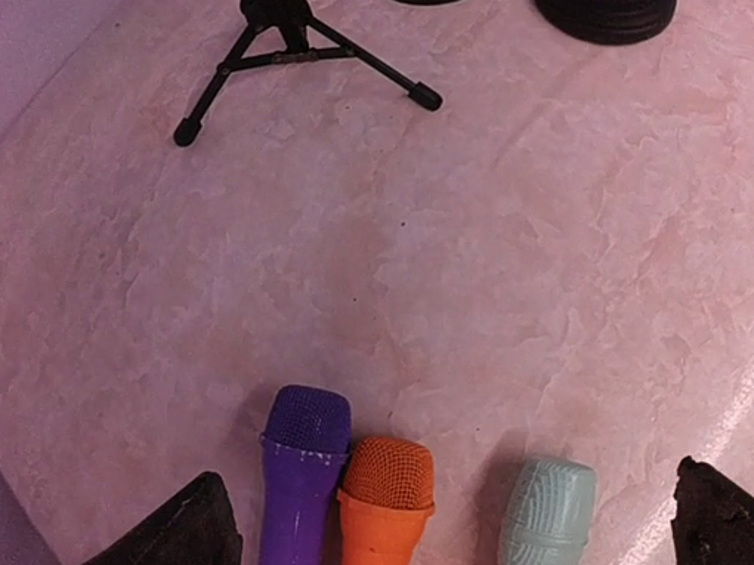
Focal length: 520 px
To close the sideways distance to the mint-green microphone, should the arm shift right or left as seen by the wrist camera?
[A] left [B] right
B
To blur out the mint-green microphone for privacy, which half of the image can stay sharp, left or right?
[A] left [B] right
A
